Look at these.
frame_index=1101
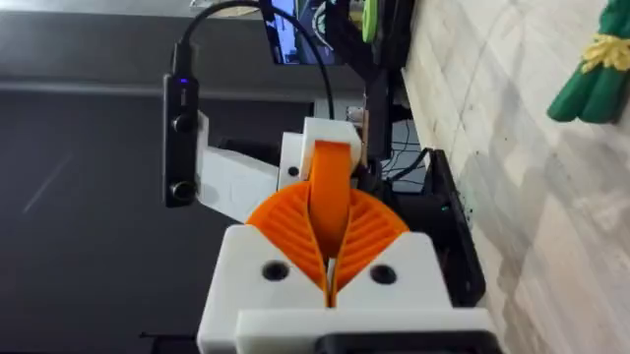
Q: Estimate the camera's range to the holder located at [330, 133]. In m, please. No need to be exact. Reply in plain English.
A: Seen from the camera, the holder located at [330, 133] lies at a depth of 0.25 meters.
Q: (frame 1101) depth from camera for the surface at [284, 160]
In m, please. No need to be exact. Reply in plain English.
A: Looking through the camera, the surface at [284, 160] is about 0.27 meters away.
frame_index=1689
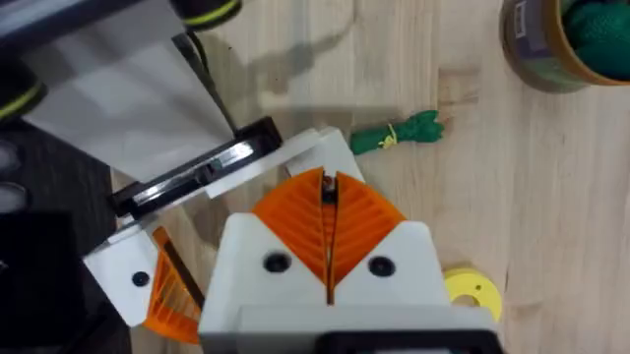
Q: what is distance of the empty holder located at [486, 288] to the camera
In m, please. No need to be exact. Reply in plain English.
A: The z-distance from the camera to the empty holder located at [486, 288] is 0.42 meters.
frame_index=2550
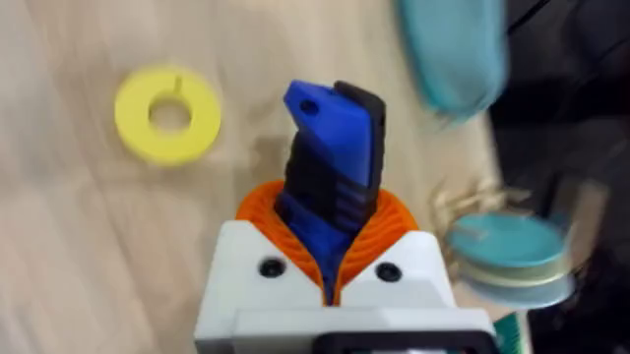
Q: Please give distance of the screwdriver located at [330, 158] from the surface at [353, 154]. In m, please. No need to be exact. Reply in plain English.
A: The segment joining the screwdriver located at [330, 158] and the surface at [353, 154] has a length of 0.01 meters.
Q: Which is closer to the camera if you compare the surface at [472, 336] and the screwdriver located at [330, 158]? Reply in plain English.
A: Between the surface at [472, 336] and the screwdriver located at [330, 158], the lens is nearest to the surface at [472, 336].
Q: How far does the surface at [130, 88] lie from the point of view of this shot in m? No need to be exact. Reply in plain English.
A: From the lens, the surface at [130, 88] is about 0.31 meters away.
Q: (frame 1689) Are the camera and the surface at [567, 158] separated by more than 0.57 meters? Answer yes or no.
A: No.
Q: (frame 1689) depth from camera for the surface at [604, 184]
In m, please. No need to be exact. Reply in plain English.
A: The estimated depth of the surface at [604, 184] from the camera is 0.42 meters.
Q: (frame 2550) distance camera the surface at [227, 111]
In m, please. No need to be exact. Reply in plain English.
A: The distance from the camera to the surface at [227, 111] is 0.36 meters.
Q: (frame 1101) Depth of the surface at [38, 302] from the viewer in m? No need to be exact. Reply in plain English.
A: The range from the camera to the surface at [38, 302] is 2.03 meters.
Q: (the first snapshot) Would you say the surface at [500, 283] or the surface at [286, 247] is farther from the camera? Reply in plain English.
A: Between the surface at [500, 283] and the surface at [286, 247], the one lying at greater depth is the surface at [500, 283].
